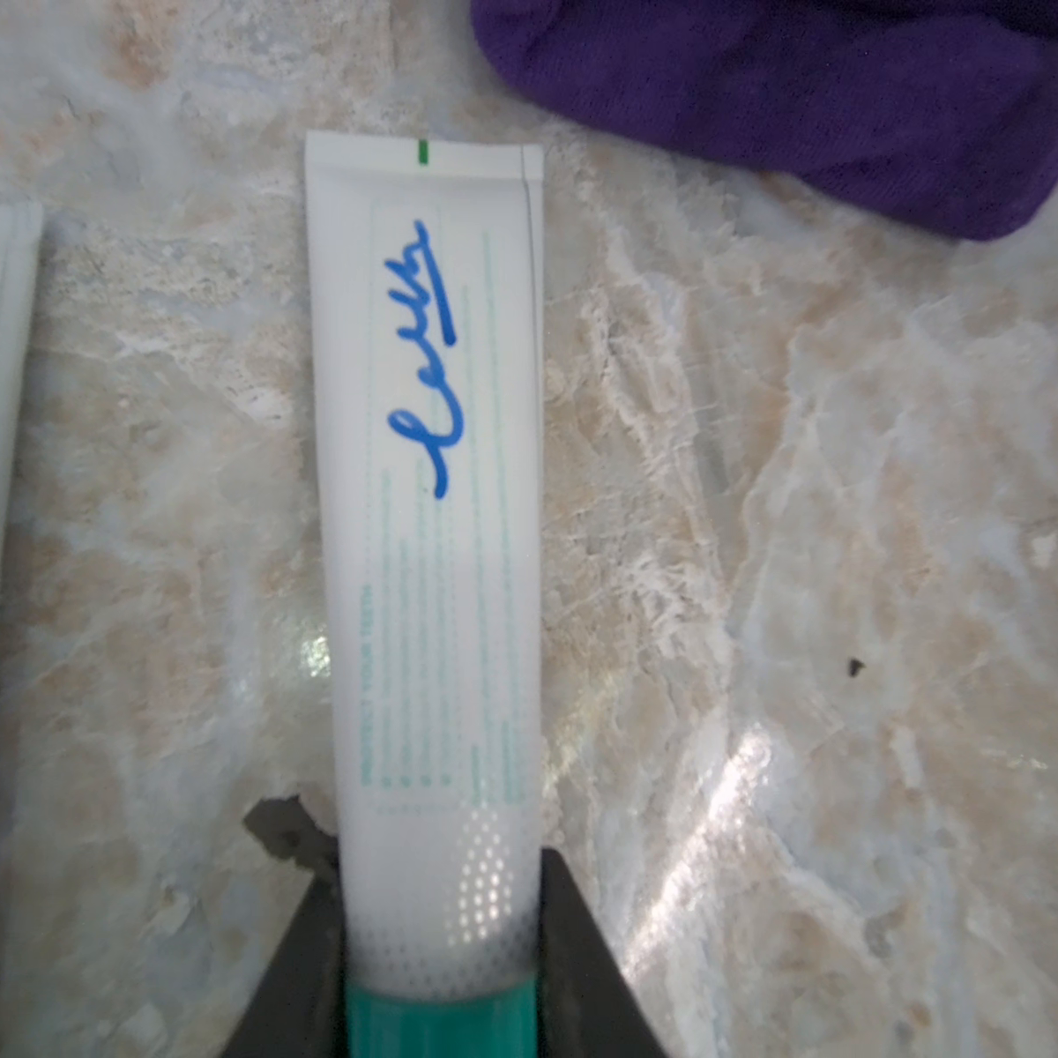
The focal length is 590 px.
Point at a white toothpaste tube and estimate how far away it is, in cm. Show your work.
Location: (435, 548)
Edges: (423, 141), (426, 999)
Span in the image = √((426 - 423)² + (999 - 141)²) = 858 px
True span ≈ 14.2 cm
Distance from the camera = focal length · true span / span in the image = 590 · 14.2 / 858 = 9.8 cm
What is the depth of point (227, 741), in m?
0.102
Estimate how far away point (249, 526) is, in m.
0.109
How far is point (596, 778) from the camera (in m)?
0.107
